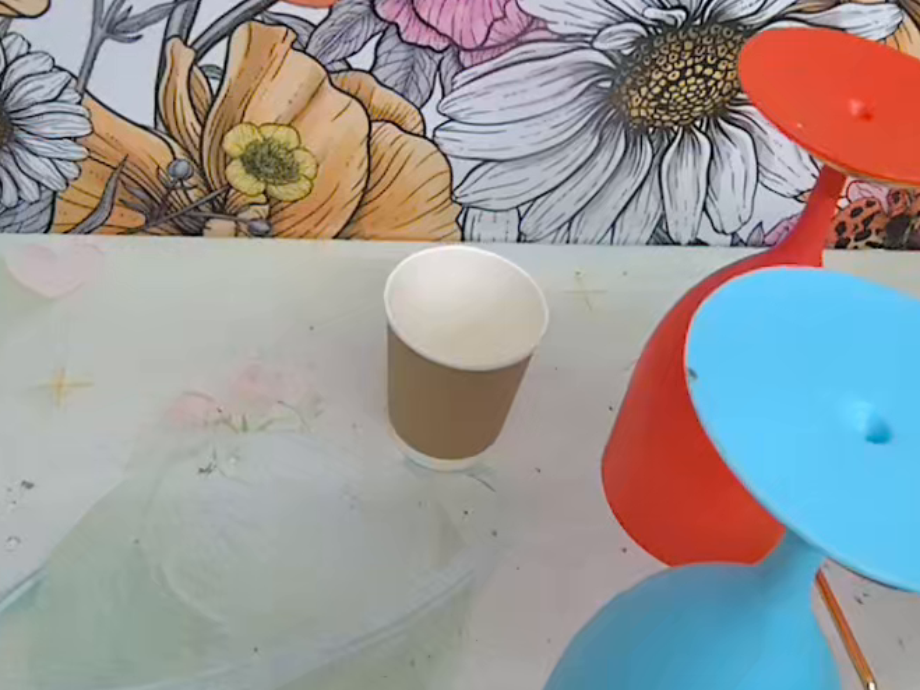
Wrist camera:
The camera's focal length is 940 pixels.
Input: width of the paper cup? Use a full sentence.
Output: The estimated width of the paper cup is 7.2 centimetres.
